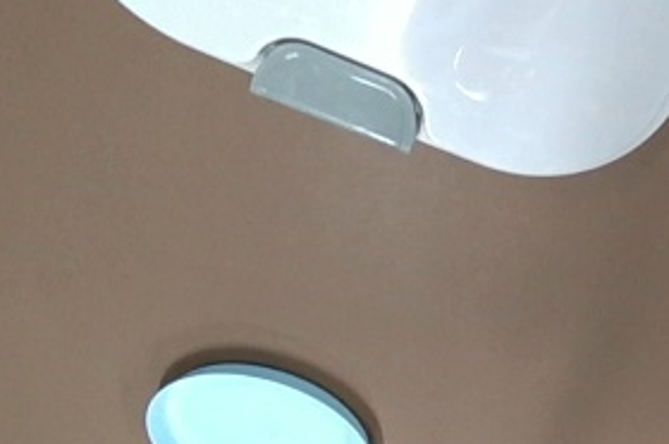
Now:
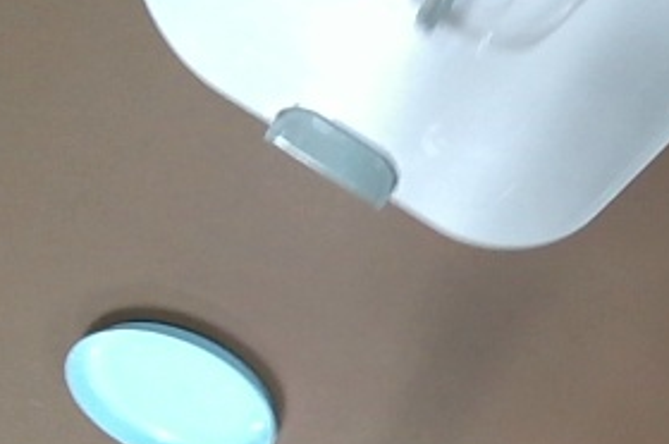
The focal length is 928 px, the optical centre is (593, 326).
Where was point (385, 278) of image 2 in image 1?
[454, 263]
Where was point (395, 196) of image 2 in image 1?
[424, 135]
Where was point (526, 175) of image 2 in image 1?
[576, 68]
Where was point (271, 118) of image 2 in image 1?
[253, 61]
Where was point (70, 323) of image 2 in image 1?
[141, 380]
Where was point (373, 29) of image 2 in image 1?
out of view
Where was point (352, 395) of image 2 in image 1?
[447, 404]
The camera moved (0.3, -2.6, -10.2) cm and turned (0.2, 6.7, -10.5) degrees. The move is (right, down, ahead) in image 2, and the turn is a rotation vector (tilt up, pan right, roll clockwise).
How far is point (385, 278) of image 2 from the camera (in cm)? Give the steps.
In image 1: (454, 263)
Lens distortion: small
Corrected for the turn = (454, 263) rotated by (-0.2, -6.7, 10.5) degrees = (355, 230)
Disparity in y = 230 − 278 = -48 px
Pixels from centre = 230 − 326 = -96 px
Depth = (focal length × move down − pixels from centre × move ahead) / disparity = (928 × (-2.6) − (-96) × (-10.2)) / (-48) = (-2412.8 − 979.2) / (-48) = -3392 / (-48) = 70.7 cm
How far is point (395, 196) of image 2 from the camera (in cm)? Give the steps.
In image 1: (424, 135)
Lens distortion: small
Corrected for the turn = (424, 135) rotated by (-0.2, -6.7, 10.5) degrees = (349, 95)
Disparity in y = 95 − 196 = -101 px
Pixels from centre = 95 − 326 = -231 px
Depth = (focal length × move down − pixels from centre × move ahead) / disparity = (928 × (-2.6) − (-231) × (-10.2)) / (-101) = (-2412.8 − 2356.2) / (-101) = -4769 / (-101) = 47.2 cm
